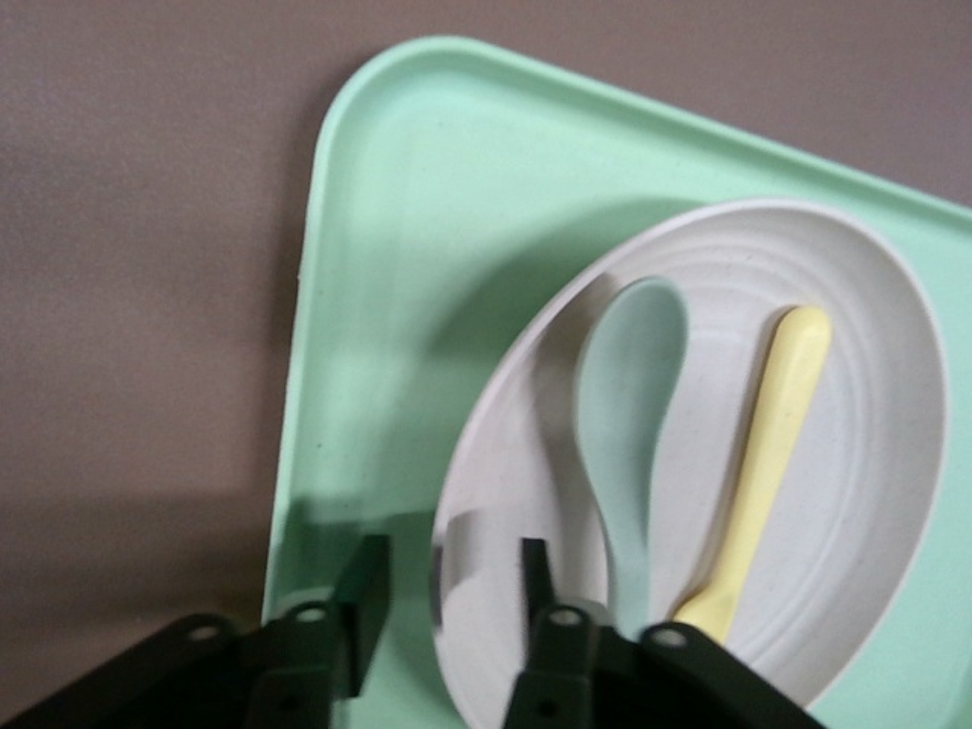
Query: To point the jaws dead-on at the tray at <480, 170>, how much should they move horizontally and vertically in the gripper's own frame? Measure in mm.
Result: 8 millimeters right and 115 millimeters up, then it's aligned.
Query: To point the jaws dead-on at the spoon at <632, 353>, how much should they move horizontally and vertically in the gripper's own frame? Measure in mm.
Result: 49 millimeters right and 67 millimeters up, then it's aligned.
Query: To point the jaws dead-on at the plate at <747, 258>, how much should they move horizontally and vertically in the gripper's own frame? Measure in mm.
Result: 91 millimeters right and 95 millimeters up, then it's aligned.
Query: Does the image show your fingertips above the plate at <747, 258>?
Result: No.
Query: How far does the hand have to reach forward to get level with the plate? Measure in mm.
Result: 29 millimeters in the pointing direction.
